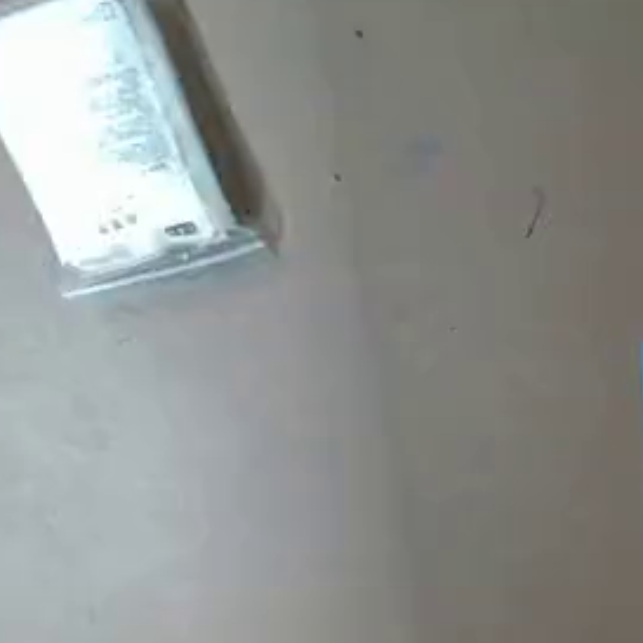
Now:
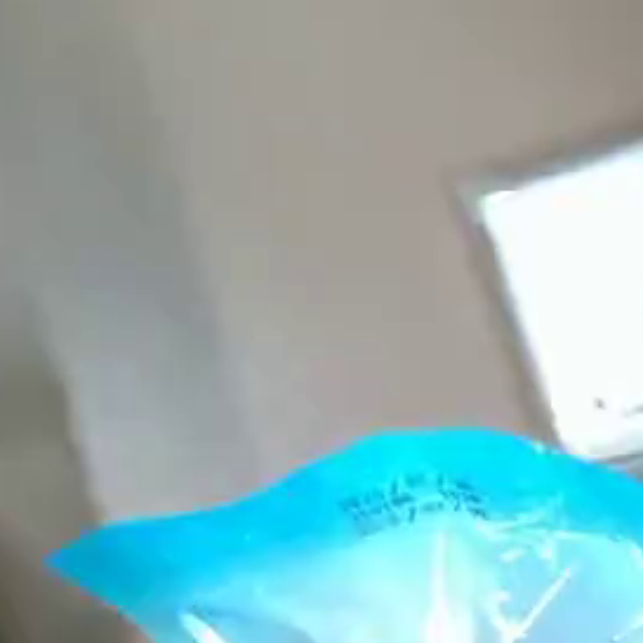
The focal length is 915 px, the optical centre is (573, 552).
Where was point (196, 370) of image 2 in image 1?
out of view
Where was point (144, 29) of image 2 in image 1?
out of view
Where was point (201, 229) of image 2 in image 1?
out of view
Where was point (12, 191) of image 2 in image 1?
out of view
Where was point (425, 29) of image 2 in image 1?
out of view
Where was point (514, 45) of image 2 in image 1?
out of view
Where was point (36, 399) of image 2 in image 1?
out of view
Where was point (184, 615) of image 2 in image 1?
out of view
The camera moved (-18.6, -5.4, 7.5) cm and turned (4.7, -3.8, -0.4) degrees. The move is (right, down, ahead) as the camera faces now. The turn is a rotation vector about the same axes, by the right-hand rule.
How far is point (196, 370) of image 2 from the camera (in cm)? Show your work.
Match in image 1: out of view, so can't triangulate
Depth by eye ≈ 35.3 cm
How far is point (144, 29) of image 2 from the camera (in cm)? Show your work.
Match in image 1: out of view, so can't triangulate
Depth by eye ≈ 31.1 cm
